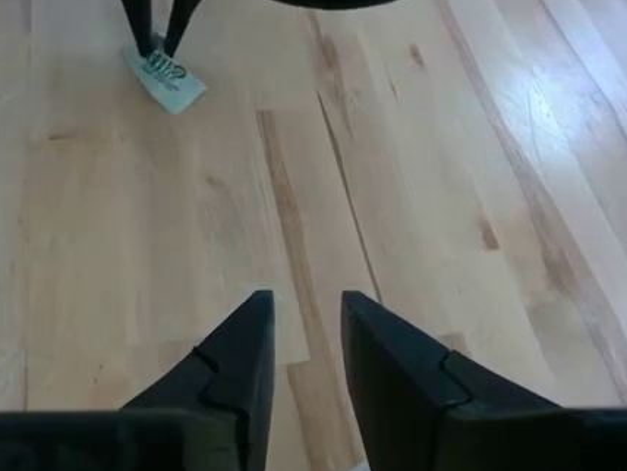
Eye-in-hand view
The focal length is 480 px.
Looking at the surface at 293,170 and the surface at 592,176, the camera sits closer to the surface at 293,170.
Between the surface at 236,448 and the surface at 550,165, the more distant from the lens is the surface at 550,165.
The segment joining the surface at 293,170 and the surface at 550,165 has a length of 18cm.
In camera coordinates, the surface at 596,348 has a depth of 28cm.
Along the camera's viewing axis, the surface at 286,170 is 28cm out.
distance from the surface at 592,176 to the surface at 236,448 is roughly 35cm
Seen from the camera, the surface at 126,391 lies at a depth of 21cm.
